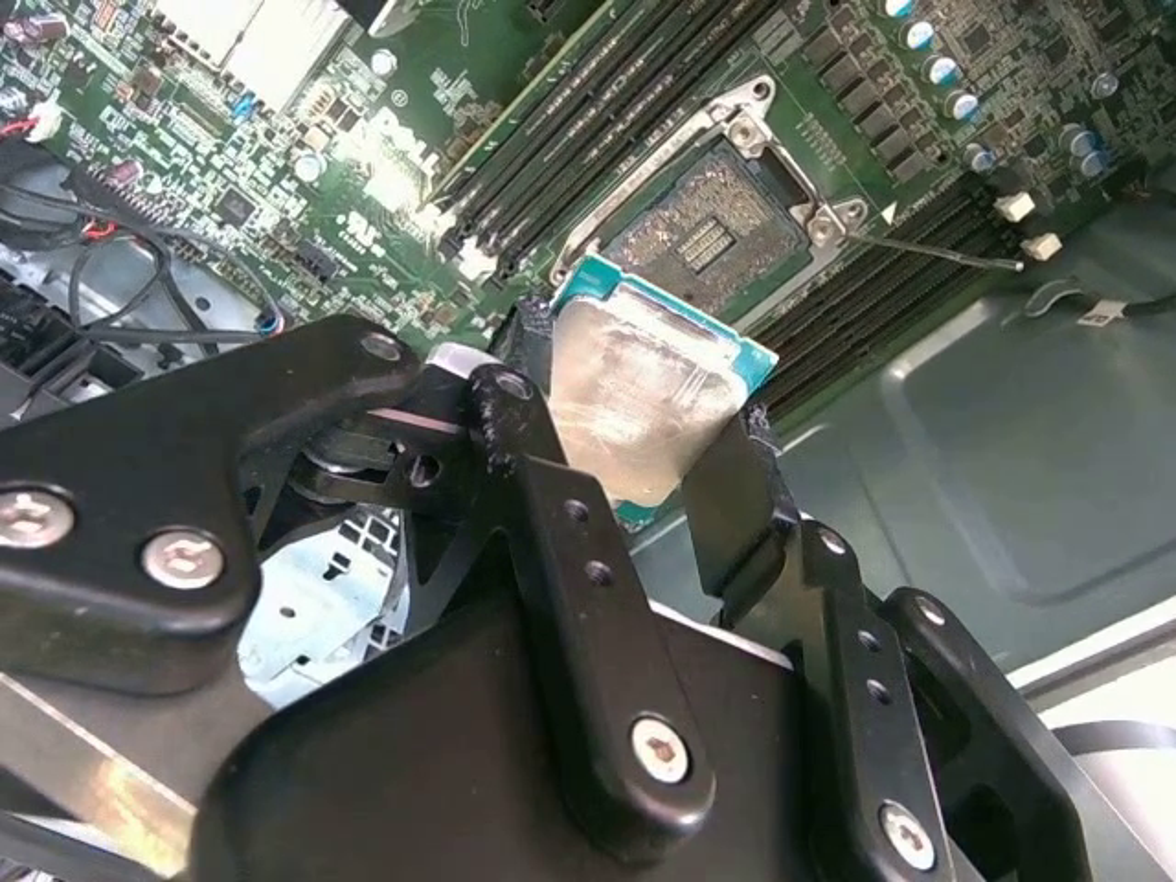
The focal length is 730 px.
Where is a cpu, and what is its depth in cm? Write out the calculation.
Location: (634, 394)
Edges: (552, 315), (707, 443)
Size in pixels = sqrt((707 - 552)^2 + (443 - 315)^2) = 201 px
True size: about 4.2 cm
Distance = focal length * true size / size in pixels = 730 * 4.2 / 201 = 15.3 cm
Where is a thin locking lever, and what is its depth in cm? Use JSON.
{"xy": [956, 256], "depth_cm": 26.5}
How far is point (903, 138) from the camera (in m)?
0.243
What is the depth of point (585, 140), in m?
0.248
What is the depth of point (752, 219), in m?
0.262
